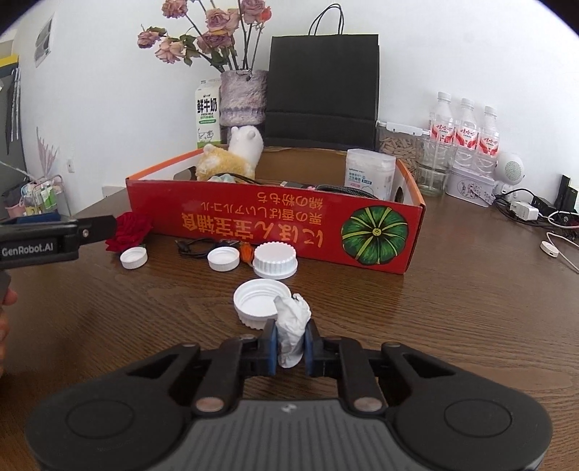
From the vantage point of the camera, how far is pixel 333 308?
204 millimetres

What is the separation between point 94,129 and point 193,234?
1.202 m

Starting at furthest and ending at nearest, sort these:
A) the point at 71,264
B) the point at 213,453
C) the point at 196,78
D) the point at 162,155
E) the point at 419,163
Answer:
the point at 162,155, the point at 196,78, the point at 419,163, the point at 71,264, the point at 213,453

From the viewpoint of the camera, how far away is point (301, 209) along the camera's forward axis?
231 millimetres

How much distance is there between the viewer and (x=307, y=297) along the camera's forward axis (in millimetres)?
214

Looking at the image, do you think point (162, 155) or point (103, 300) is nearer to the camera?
point (103, 300)

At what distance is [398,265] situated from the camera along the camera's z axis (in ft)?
0.774

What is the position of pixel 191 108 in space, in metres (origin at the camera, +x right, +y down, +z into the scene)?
(-0.319, -0.494, 0.723)

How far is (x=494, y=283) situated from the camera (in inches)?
9.05

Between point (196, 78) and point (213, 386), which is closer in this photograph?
point (213, 386)

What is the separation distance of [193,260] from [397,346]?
8.54 inches

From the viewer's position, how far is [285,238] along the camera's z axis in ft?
0.830

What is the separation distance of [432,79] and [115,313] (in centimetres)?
73.5

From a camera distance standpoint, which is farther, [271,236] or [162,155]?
[162,155]

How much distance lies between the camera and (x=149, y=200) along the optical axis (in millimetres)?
273

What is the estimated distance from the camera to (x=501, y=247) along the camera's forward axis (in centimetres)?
30.0

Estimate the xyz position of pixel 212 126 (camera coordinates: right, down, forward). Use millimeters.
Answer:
(-209, -364, 640)

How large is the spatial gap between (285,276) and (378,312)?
85mm

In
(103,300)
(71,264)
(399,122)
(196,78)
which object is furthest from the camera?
(196,78)

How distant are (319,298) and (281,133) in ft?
1.596

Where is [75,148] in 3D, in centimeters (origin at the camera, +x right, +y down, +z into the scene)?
(-118.4, -62.4, 102.8)

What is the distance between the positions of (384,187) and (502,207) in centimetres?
36.4

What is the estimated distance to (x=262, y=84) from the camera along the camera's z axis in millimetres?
546
